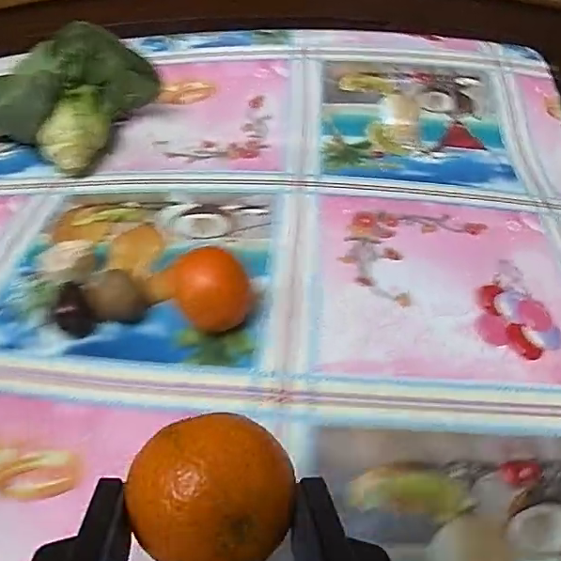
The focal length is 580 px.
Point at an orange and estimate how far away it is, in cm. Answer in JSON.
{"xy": [210, 488], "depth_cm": 9.9}
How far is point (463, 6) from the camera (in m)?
0.842
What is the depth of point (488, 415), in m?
0.180
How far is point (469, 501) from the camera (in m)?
0.159
